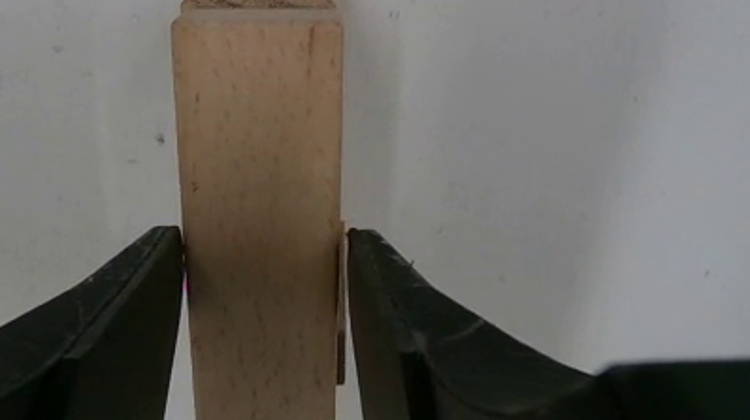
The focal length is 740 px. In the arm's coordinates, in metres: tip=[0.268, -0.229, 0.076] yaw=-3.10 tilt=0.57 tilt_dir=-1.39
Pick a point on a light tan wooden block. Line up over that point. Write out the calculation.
Light tan wooden block: pixel (255, 59)
Where the gripper would land: (258, 245)
Error right in the picture ~ 0.002 m
Error up in the picture ~ 0.040 m
Picture right, in the arm's axes = (cos(yaw), sin(yaw)) = (cos(-3.10), sin(-3.10)) = (-0.999, -0.042)
Picture up, in the arm's axes = (-sin(yaw), cos(yaw)) = (0.042, -0.999)
Move = error right * picture right + error up * picture up = 0.002 * (-0.999, -0.042) + 0.040 * (0.042, -0.999) = (0.000, -0.040) m
Goal = tip + move = (0.268, -0.229) + (0.000, -0.040) = (0.268, -0.269) m
Distance to move = sqrt(0.000**2 + (-0.040)**2) = 0.040 m
Lined up already (within 0.02 m)? 0.040 >= 0.02, so no
